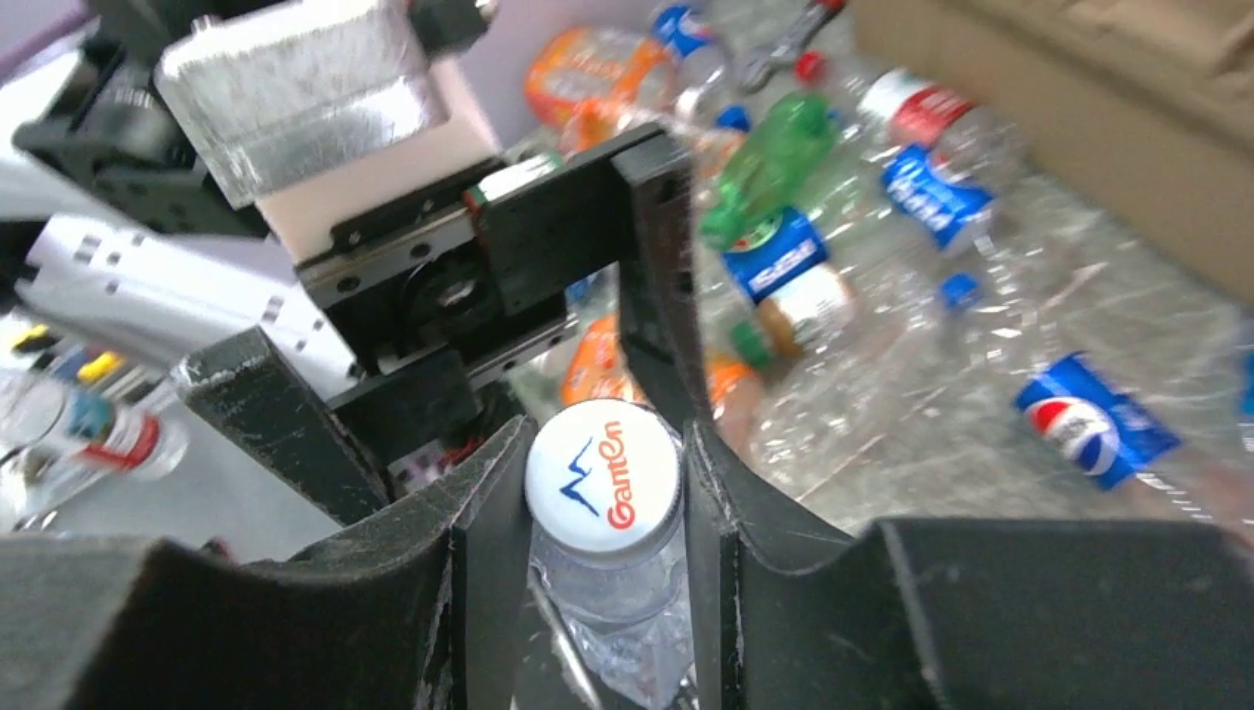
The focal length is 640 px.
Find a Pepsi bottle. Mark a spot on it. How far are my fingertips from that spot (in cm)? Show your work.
Where the fingertips would meet: pixel (613, 433), depth ≈ 14.9 cm
Pepsi bottle: pixel (1086, 414), depth ≈ 39.0 cm
Ahead = object depth - fingertip depth = 39.0 - 14.9 = 24.1 cm
Right of the fingertips ≈ 28.0 cm
Down from the fingertips ≈ 2.0 cm
Straight-line distance = √(ahead² + right² + down²) = √(24.1² + 28.0² + 2.0²) = 37.0 cm
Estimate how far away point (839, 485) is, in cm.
47.0
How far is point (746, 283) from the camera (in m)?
0.510
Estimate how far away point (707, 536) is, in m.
0.098
